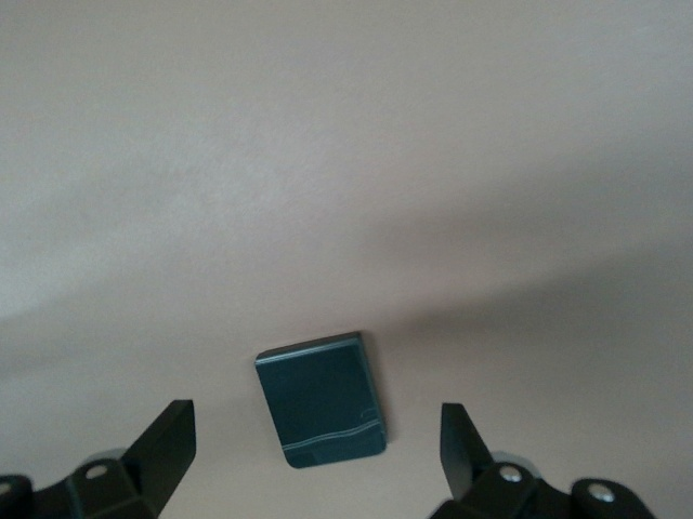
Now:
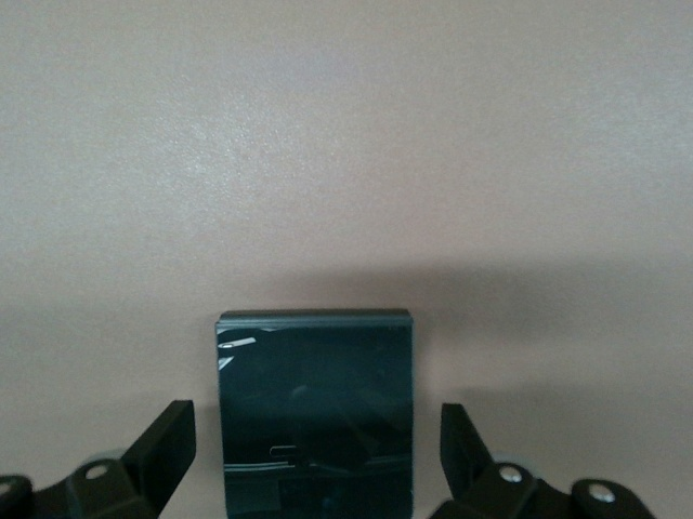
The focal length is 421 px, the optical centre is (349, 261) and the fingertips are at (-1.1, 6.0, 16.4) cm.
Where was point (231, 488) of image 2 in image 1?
[290, 459]
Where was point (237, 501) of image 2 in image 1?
[297, 465]
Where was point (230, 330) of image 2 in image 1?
[263, 366]
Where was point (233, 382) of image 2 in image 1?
[274, 396]
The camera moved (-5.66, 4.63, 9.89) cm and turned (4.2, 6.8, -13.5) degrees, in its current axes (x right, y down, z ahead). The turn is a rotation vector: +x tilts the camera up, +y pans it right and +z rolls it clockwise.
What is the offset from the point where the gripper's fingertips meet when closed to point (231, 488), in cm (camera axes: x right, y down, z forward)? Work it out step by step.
Same point in image 1: (290, 459)
Lens distortion: small
With the camera's turn undone = (290, 459) rotated by (-4.2, -6.8, 13.5) degrees = (183, 478)
Shift in x = 183 - 231 = -48 px
Pixels from centre = 183 - 349 = -166 px
Depth = (focal length · move right - pixels from centre · move ahead) / shift = (421 · (-5.66) - (-166) · 9.89) / (-48) = (-2382.86 - (-1641.74)) / (-48) = -741.12 / (-48) = 15.4 cm
Right of the camera = (x - centre x) · depth / focal length = (231 - 349) · 15.4 / 421 = -4.3 cm
Down from the camera = (y - centre y) · depth / focal length = (488 - 261) · 15.4 / 421 = 8.3 cm
Offset = (right, down, depth) - fingertips = (-4.3, 8.3, 15.4) - (-1.1, 6.0, 16.4) = (-3.2, 2.3, -1.0) cm
Between the fingers? no
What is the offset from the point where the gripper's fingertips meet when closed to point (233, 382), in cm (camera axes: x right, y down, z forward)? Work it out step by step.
Same point in image 1: (274, 396)
Lens distortion: small
With the camera's turn undone = (274, 396) rotated by (-4.2, -6.8, 13.5) degrees = (183, 407)
Shift in x = 183 - 233 = -50 px
Pixels from centre = 183 - 349 = -166 px
Depth = (focal length · move right - pixels from centre · move ahead) / shift = (421 · (-5.66) - (-166) · 9.89) / (-50) = (-2382.86 - (-1641.74)) / (-50) = -741.12 / (-50) = 14.8 cm
Right of the camera = (x - centre x) · depth / focal length = (233 - 349) · 14.8 / 421 = -4.1 cm
Down from the camera = (y - centre y) · depth / focal length = (382 - 261) · 14.8 / 421 = 4.3 cm
Offset = (right, down, depth) - fingertips = (-4.1, 4.3, 14.8) - (-1.1, 6.0, 16.4) = (-3.0, -1.7, -1.6) cm
Between the fingers? no
